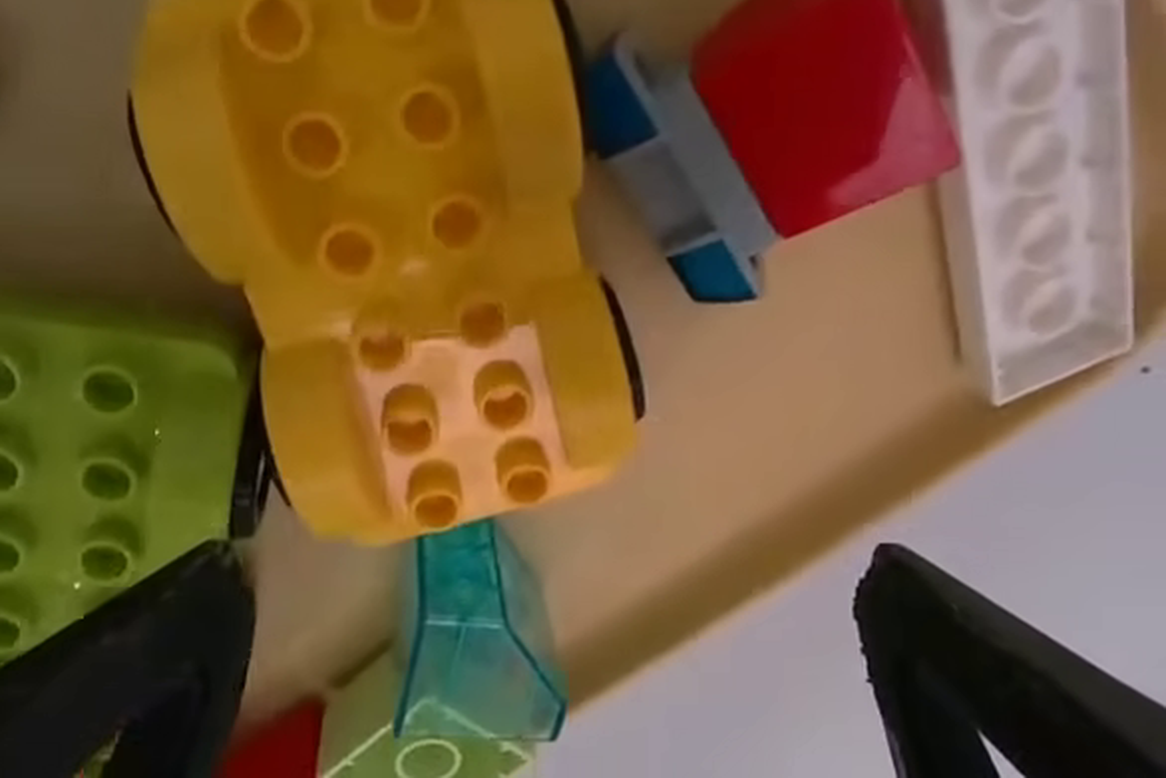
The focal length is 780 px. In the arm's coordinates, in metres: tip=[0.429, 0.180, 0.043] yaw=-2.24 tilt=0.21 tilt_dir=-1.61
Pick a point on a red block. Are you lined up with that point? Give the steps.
Red block: pixel (816, 84)
Where the gripper would land: (510, 439)
Error right in the image ≈ 0.047 m
Error up in the image ≈ 0.057 m
Image right, in the arm's axes = (cos(yaw), sin(yaw)) = (cos(-2.24), sin(-2.24)) = (-0.620, -0.784)
Image up, in the arm's axes = (-sin(yaw), cos(yaw)) = (0.784, -0.620)
Move = error right × image right + error up × image up = 0.047 × (-0.620, -0.784) + 0.057 × (0.784, -0.620) = (0.016, -0.072) m
Goal = tip + move = (0.429, 0.180) + (0.016, -0.072) = (0.445, 0.108) m
Distance to move = √(0.016² + (-0.072)²) = 0.074 m
Lined up (within 0.02 m)? 0.074 ≥ 0.02, so no
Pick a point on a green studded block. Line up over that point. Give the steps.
Green studded block: pixel (60, 458)
Where the gripper would land: (510, 439)
Error right in the image ≈ -0.071 m
Error up in the image ≈ 0.003 m
Image right, in the arm's axes = (cos(yaw), sin(yaw)) = (cos(-2.24), sin(-2.24)) = (-0.620, -0.784)
Image up, in the arm's axes = (-sin(yaw), cos(yaw)) = (0.784, -0.620)
Move = error right × image right + error up × image up = -0.071 × (-0.620, -0.784) + 0.003 × (0.784, -0.620) = (0.046, 0.054) m
Goal = tip + move = (0.429, 0.180) + (0.046, 0.054) = (0.475, 0.234) m
Distance to move = √(0.046² + 0.054²) = 0.071 m
Lined up before the move (within 0.02 m)? 0.071 ≥ 0.02, so no
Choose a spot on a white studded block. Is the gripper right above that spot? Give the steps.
White studded block: pixel (1055, 120)
Where the gripper would land: (510, 439)
Error right in the image ≈ 0.098 m
Error up in the image ≈ 0.050 m
Image right, in the arm's axes = (cos(yaw), sin(yaw)) = (cos(-2.24), sin(-2.24)) = (-0.620, -0.784)
Image up, in the arm's axes = (-sin(yaw), cos(yaw)) = (0.784, -0.620)
Move = error right × image right + error up × image up = 0.098 × (-0.620, -0.784) + 0.050 × (0.784, -0.620) = (-0.022, -0.108) m
Goal = tip + move = (0.429, 0.180) + (-0.022, -0.108) = (0.407, 0.072) m
Distance to move = √((-0.022)² + (-0.108)²) = 0.110 m
Lined up (within 0.02 m)? 0.110 ≥ 0.02, so no
